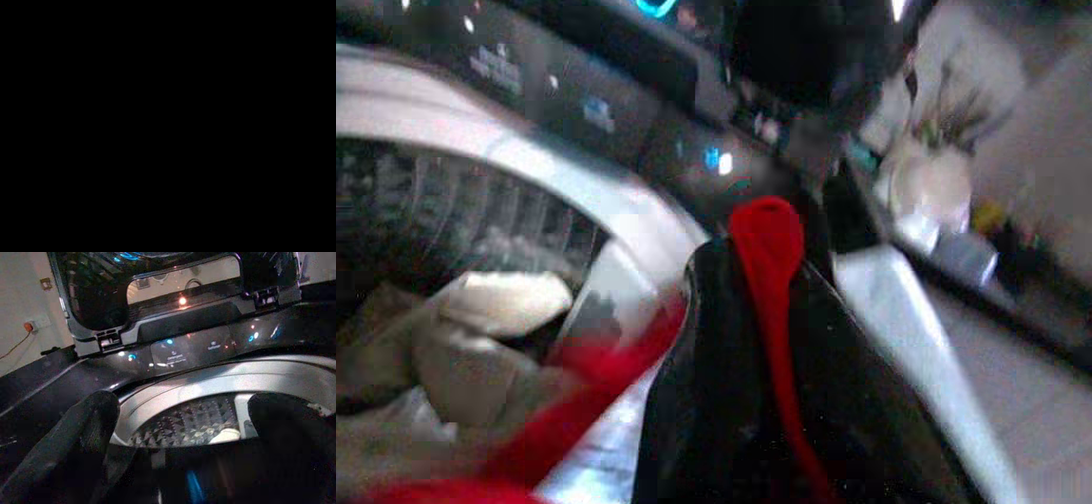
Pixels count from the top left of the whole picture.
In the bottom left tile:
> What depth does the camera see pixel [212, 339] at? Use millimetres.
I'd say 443 millimetres.
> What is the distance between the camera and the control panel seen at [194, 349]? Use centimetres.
44.8 centimetres from the camera.
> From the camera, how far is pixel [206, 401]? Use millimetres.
I'd say 543 millimetres.
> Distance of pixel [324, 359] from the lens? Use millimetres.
384 millimetres from the camera.
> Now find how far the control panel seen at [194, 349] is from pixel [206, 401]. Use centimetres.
15.9 centimetres
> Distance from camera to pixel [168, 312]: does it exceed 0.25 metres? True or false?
True.
